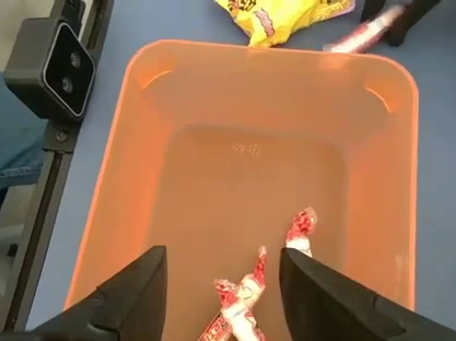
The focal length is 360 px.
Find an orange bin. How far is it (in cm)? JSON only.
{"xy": [267, 164], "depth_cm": 21.1}
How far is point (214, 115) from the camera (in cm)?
21.1
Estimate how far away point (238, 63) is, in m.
0.169
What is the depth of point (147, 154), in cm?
19.6
